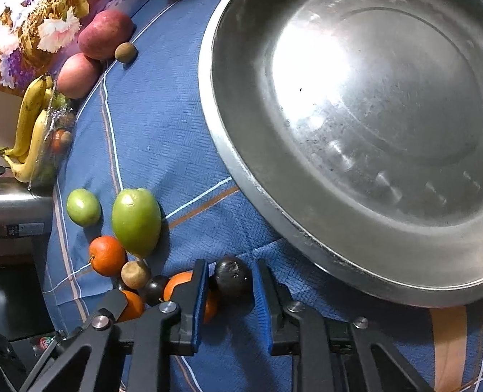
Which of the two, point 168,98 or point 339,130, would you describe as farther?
point 168,98

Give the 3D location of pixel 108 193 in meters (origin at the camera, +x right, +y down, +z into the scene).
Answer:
(-0.138, -0.004, 0.199)

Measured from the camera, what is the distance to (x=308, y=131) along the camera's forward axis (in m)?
0.112

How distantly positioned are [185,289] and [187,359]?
115 mm

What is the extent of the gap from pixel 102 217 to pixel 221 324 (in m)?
0.169

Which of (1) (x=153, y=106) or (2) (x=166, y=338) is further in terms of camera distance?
(1) (x=153, y=106)

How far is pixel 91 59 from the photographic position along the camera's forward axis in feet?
0.691

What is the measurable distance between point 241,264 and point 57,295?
1.592 ft

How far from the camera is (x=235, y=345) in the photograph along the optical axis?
12.7cm

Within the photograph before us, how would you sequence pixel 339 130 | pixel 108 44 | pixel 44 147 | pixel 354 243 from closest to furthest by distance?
pixel 354 243 → pixel 339 130 → pixel 108 44 → pixel 44 147

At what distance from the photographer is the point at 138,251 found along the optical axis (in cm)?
14.5

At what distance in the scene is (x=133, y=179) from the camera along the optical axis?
0.580 feet

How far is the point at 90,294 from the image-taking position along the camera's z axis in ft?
0.745

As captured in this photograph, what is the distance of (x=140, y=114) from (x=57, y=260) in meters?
0.352

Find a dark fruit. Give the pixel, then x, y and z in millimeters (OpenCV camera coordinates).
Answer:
[233, 276], at (-5, 46, 119)

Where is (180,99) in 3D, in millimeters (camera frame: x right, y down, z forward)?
(-45, -74, 152)

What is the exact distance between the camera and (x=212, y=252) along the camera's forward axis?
0.446ft

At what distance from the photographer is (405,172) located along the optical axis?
0.088m
